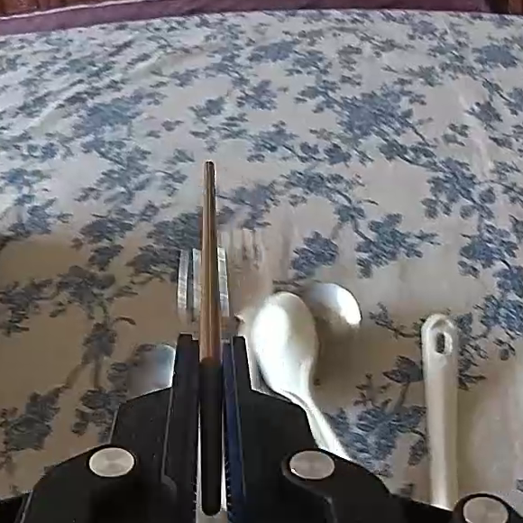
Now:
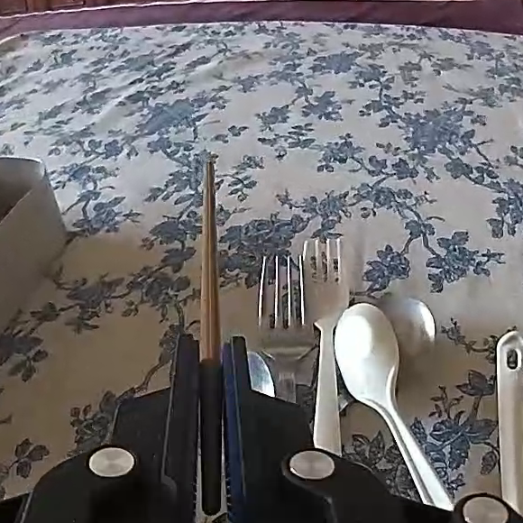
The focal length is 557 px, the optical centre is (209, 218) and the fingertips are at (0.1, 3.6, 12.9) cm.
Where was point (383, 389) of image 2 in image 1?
[300, 379]
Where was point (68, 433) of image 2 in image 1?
out of view
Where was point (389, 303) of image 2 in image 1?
[312, 291]
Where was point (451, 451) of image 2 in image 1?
[377, 441]
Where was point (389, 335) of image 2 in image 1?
[308, 324]
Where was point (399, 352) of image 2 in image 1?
[319, 340]
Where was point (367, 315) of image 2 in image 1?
[286, 304]
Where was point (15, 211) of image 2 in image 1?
out of view
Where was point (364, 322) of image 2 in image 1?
[282, 311]
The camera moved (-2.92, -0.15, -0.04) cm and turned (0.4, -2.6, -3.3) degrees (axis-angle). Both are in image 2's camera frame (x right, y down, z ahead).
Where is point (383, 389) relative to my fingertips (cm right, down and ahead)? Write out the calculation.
In image 1: (300, 379)
Lens distortion: too large to triangulate
Depth by eye ≈ 21.1 cm
Right of the camera ≈ 7.1 cm
Down from the camera ≈ 6.9 cm
Offset = (right, down, depth) − fingertips = (7.1, 6.9, 21.1) − (0.1, 3.6, 12.9) = (7.0, 3.3, 8.2) cm
Would closing now pinch that exact spot? no
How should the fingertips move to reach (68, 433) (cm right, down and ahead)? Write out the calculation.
In image 1: out of view, so can't triangulate
Depth by eye ≈ 23.6 cm
Right of the camera ≈ -6.5 cm
Down from the camera ≈ 9.8 cm
Offset = (right, down, depth) − fingertips = (-6.5, 9.8, 23.6) − (0.1, 3.6, 12.9) = (-6.6, 6.2, 10.7) cm
Would closing now pinch that exact spot? no
